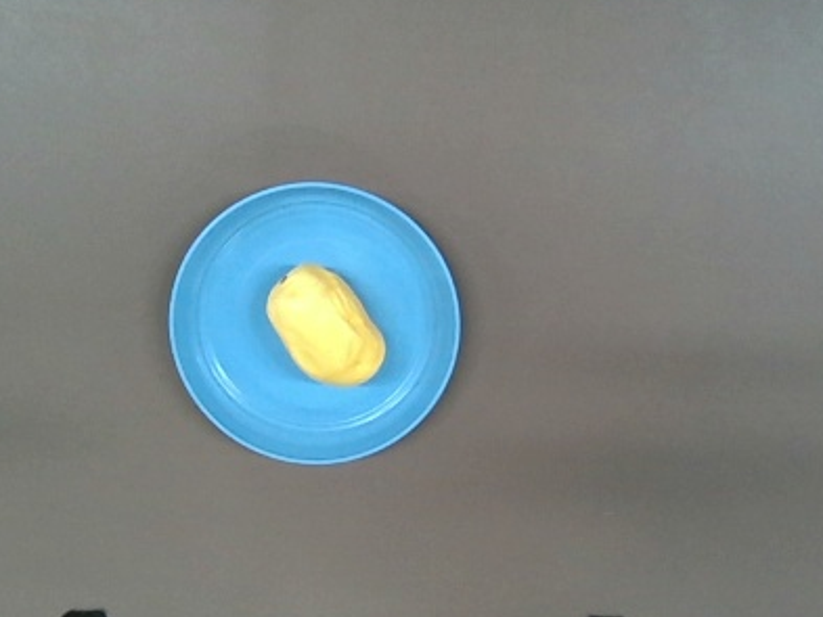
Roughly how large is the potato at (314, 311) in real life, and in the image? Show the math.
Actual span ≈ 8.8 cm
Edges: (290, 273), (361, 384)
Span in pixels = √((361 - 290)² + (384 - 273)²) = 132 px
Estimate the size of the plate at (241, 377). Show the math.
Actual span ≈ 19.9 cm
Edges: (170, 323), (459, 323)
Span in pixels = 459 - 170 = 289 px
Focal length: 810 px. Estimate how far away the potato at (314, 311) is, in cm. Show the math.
Depth = focal length · actual span / span in pixels = 810 · 8.8 / 132 = 54.0 cm
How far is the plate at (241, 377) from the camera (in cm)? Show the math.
Depth = focal length · actual span / span in pixels = 810 · 19.9 / 289 = 55.8 cm
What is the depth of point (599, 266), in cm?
57.5
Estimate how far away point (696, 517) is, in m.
0.617
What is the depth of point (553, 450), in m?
0.603
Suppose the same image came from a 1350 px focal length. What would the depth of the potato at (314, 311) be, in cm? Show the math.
Depth = focal length · actual span / span in pixels = 1350 · 8.8 / 132 = 90.0 cm
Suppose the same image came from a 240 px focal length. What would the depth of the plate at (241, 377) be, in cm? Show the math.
Depth = focal length · actual span / span in pixels = 240 · 19.9 / 289 = 16.5 cm
